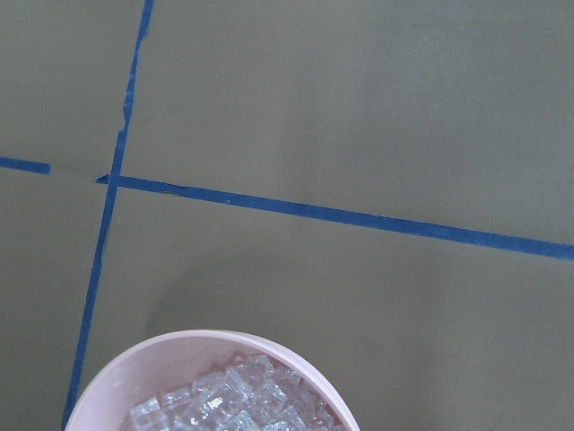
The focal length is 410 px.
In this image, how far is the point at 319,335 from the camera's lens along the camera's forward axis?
0.319 metres

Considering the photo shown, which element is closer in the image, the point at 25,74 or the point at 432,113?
the point at 432,113

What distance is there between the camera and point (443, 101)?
1.019 ft

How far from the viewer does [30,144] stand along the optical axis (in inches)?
15.85

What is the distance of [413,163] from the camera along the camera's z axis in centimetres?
31.2

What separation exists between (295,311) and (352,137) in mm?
143

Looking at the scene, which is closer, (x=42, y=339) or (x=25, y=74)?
(x=42, y=339)

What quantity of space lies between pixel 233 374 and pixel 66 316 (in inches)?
7.13

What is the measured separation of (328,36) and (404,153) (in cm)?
11.5

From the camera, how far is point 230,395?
0.294 meters

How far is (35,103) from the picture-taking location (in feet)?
1.329

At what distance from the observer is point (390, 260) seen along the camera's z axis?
0.311 metres

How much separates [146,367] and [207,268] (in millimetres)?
92

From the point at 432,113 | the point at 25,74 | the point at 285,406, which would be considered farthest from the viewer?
the point at 25,74

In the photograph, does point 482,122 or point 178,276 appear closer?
point 482,122

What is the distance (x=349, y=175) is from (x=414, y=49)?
0.356ft

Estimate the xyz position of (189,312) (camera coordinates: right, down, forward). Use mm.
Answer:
(-82, 83, 347)

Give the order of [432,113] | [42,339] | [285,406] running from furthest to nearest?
[42,339]
[432,113]
[285,406]

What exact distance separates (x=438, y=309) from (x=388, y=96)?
16.4cm

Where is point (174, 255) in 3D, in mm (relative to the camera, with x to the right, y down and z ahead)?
(-97, 35, 355)

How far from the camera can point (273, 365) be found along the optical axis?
29.9cm

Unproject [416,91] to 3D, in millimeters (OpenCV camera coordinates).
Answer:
(98, -94, 316)

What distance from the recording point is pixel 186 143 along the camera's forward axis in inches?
14.17
